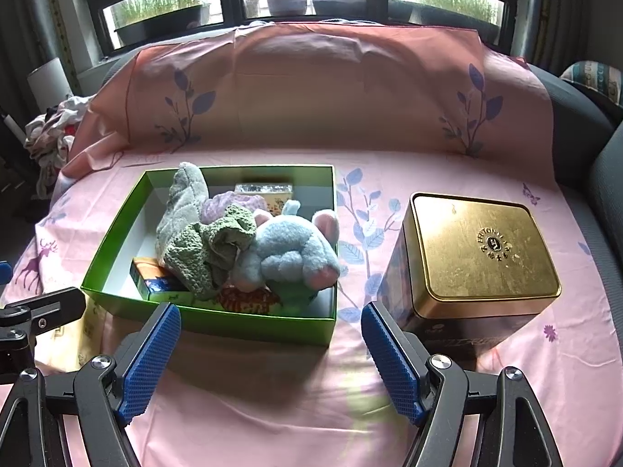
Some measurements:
1. How much distance lies between the green box at pixel (x=108, y=282) and the plush toy at pixel (x=290, y=251), point to point? Give it in inches. Round it. Leave out the unit.
9
2. Which is nearer to the camera, would you say: the gold-lidded tin at pixel (x=470, y=272) or the green box at pixel (x=108, y=282)?
gold-lidded tin
3. what depth is the green knitted cloth at pixel (x=201, y=254) at
Give it in inches. Round it. Leave out the unit.
10
